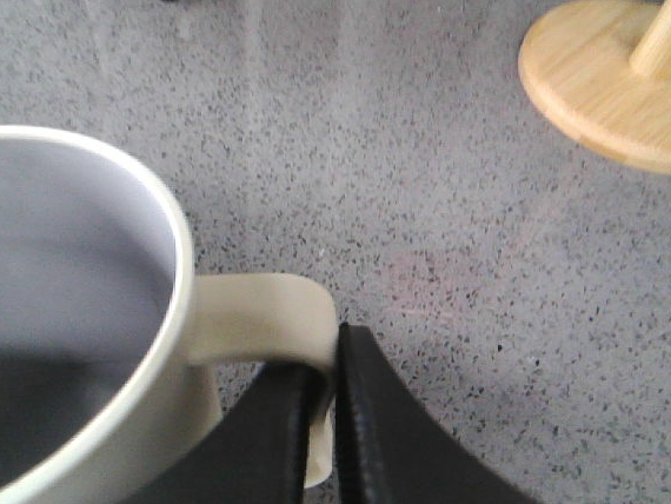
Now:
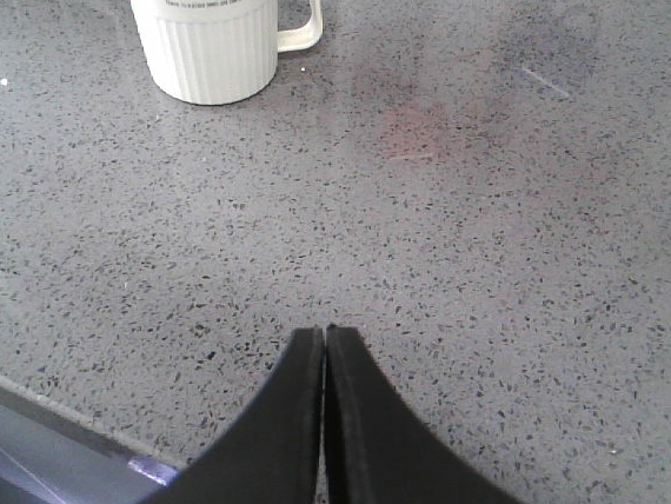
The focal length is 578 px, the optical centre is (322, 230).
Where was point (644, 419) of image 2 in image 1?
out of view
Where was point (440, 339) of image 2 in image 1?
out of view
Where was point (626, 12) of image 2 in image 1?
out of view
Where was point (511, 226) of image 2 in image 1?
out of view
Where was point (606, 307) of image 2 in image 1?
out of view
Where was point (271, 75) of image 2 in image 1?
out of view
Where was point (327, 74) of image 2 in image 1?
out of view
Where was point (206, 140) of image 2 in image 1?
out of view
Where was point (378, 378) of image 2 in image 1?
on the gripper
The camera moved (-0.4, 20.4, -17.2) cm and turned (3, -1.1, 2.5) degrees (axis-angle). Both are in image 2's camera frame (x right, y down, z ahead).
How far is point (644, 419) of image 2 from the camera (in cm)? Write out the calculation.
Same point in image 1: out of view, so can't triangulate
Depth ~ 22.3 cm
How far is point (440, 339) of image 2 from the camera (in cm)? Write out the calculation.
Same point in image 1: out of view, so can't triangulate
Depth ~ 24.1 cm
